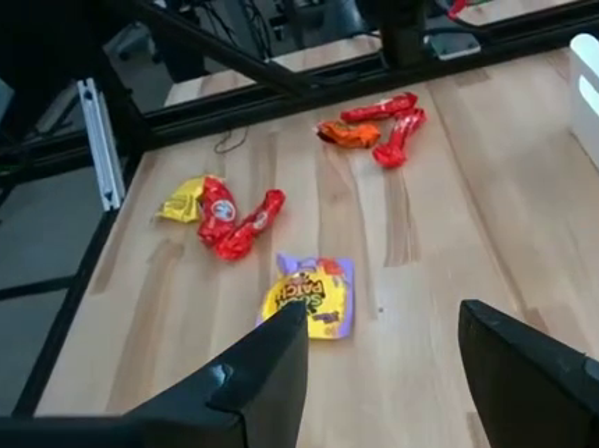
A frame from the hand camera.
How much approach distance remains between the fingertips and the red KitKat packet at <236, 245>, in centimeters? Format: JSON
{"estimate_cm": 28.6}

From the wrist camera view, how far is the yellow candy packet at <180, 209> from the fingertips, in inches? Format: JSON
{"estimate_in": 16.0}

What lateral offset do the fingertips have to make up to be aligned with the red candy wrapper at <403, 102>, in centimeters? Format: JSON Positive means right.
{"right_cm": 4.4}

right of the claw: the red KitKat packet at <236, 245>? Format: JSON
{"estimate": false}

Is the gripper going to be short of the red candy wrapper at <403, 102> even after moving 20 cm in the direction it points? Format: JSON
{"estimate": true}

